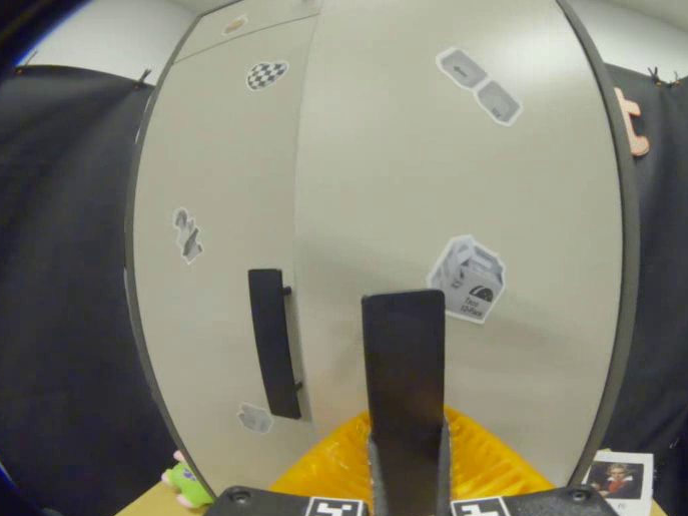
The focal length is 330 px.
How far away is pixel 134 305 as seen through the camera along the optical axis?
12.95 inches

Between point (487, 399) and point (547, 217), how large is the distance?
159 millimetres

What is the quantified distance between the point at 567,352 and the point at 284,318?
0.229m

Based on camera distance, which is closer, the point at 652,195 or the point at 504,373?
the point at 504,373

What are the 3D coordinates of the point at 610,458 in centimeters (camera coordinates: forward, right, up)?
(37.7, 55.3, -48.8)

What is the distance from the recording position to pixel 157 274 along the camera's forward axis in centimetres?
31.9

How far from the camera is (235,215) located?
0.291 m

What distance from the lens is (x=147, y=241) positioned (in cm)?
32.3

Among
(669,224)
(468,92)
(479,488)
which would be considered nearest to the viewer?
(479,488)

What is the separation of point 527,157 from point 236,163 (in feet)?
0.834

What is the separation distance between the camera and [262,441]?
0.297 meters

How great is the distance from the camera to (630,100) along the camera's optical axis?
60.0 centimetres

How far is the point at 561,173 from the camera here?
0.616 feet

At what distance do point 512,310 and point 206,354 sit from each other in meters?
0.295

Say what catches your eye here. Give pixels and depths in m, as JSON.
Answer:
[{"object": "small picture card", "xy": [620, 481], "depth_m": 0.297}]

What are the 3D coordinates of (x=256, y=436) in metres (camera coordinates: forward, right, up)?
(0.299, -0.108, -0.218)

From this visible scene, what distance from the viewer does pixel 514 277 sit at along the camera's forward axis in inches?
7.65

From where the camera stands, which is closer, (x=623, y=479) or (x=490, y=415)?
(x=490, y=415)
